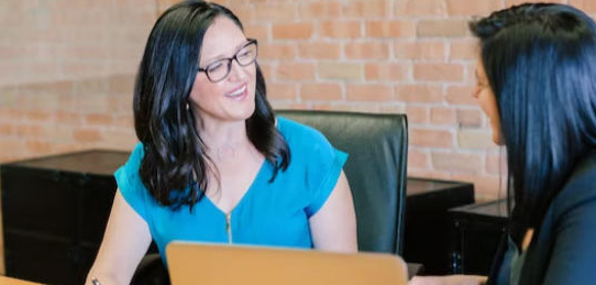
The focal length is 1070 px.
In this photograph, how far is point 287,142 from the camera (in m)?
2.37

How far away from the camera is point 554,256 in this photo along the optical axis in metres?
1.44

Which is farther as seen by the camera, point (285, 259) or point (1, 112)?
point (1, 112)

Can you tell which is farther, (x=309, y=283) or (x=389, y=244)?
(x=389, y=244)

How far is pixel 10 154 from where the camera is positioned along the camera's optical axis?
5058 mm

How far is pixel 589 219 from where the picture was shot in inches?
55.9

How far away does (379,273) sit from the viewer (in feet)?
4.28

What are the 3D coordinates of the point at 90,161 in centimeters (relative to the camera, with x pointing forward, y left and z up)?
(432, 84, -8)

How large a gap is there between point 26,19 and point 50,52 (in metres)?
0.22

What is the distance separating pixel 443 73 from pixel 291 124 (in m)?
1.29

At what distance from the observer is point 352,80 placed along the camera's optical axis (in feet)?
12.6

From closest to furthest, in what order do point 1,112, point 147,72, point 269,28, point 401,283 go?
point 401,283
point 147,72
point 269,28
point 1,112

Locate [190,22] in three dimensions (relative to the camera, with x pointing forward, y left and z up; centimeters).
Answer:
(220, 22, 25)

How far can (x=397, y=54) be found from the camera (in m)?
3.69

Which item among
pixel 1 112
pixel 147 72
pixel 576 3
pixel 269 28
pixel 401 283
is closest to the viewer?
pixel 401 283

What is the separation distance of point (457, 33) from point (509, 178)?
2037 mm

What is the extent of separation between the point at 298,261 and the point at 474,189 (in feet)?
7.49

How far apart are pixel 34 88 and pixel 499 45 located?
12.2 feet

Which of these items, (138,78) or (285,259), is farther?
(138,78)

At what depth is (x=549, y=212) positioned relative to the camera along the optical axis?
149 centimetres

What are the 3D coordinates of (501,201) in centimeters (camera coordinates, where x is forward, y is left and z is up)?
(326, -62, -18)

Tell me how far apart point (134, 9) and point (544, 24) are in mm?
3162

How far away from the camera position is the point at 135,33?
446 cm
